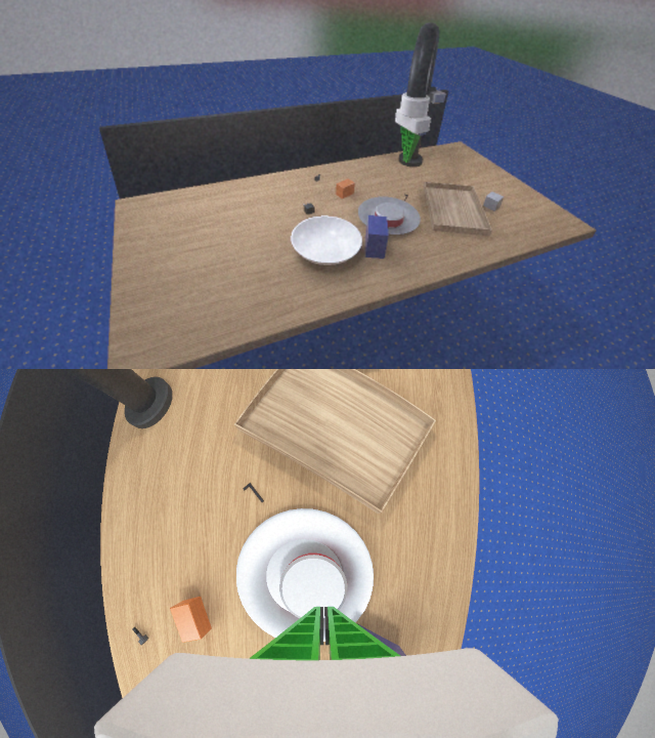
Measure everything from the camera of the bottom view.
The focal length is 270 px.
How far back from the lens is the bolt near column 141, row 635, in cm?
35.1 centimeters
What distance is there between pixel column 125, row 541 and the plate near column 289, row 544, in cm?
27.5 centimeters
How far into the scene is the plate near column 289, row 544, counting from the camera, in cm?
35.8 centimeters
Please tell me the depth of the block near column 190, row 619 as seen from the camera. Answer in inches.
12.6 inches
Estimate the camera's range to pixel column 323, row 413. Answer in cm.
34.5 centimeters
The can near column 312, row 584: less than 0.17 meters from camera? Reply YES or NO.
NO
